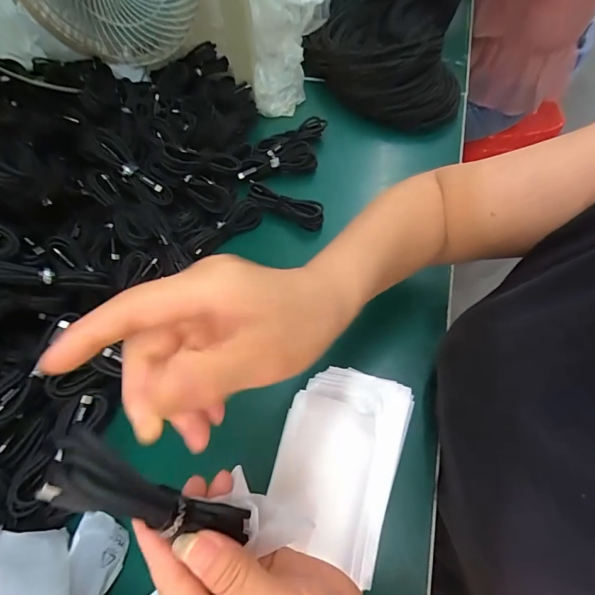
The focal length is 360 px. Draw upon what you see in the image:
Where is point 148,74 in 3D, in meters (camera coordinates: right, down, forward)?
(-0.228, -0.340, 0.555)

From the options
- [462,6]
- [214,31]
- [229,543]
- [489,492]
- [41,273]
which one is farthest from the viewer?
[462,6]

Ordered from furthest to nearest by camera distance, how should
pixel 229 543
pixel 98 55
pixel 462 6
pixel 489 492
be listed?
1. pixel 462 6
2. pixel 98 55
3. pixel 489 492
4. pixel 229 543

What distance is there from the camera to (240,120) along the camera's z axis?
521mm

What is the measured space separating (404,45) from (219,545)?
2.164ft

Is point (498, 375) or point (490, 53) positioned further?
point (490, 53)

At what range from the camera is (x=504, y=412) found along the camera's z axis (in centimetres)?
22.6

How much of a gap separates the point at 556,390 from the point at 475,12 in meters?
0.86

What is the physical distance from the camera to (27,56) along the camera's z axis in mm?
583

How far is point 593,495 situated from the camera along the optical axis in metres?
0.18

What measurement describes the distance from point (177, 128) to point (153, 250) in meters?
0.17

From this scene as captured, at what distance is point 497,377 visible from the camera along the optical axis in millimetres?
233

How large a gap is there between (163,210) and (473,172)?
341 millimetres

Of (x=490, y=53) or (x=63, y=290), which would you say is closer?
(x=63, y=290)

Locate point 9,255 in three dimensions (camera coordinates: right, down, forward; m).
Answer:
(-0.264, -0.038, 0.333)

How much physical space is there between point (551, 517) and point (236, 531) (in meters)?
0.16

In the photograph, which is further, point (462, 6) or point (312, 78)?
point (462, 6)

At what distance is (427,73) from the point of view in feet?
1.78

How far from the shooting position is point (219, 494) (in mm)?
204

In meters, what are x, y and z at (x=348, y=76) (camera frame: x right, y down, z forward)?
(0.075, -0.322, 0.530)

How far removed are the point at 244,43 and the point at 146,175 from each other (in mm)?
266

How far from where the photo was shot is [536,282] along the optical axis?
0.779ft

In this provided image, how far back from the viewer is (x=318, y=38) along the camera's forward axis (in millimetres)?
613
